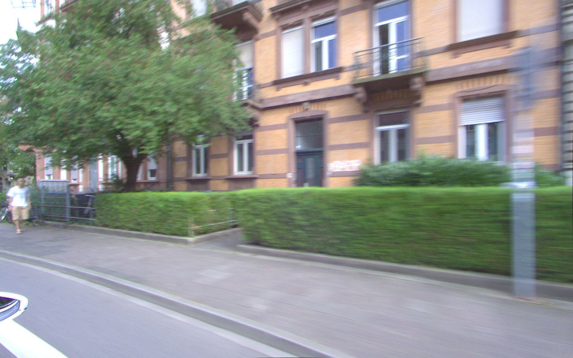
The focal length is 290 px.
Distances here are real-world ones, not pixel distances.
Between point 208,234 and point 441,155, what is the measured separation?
23.0 ft

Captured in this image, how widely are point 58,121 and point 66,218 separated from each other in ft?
13.8

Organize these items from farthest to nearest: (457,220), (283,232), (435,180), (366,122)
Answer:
(366,122) → (435,180) → (283,232) → (457,220)

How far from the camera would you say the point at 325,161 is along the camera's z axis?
432 inches

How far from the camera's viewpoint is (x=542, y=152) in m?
8.03

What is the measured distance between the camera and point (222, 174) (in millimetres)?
13246

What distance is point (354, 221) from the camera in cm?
480

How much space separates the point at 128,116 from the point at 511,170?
393 inches

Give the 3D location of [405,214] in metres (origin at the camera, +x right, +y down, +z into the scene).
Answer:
(1.77, 0.43, 4.39)

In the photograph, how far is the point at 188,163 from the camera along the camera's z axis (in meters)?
14.2

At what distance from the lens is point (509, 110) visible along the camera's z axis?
8.35m

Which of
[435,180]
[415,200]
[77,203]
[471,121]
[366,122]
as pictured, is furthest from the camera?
[77,203]

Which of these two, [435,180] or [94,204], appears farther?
[94,204]

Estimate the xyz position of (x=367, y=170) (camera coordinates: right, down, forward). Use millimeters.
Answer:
(2586, -425, 9377)

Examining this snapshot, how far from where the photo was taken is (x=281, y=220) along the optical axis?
5.59 metres

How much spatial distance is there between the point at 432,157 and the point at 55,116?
34.5 ft

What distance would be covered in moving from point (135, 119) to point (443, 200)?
7047mm

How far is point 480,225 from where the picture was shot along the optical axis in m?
3.91

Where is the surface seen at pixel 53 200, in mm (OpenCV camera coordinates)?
(-9229, 609, 11573)

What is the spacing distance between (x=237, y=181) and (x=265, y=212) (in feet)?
24.3

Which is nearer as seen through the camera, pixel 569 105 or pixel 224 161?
pixel 569 105

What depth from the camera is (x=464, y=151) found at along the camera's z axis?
9075mm

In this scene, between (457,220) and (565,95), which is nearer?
(457,220)
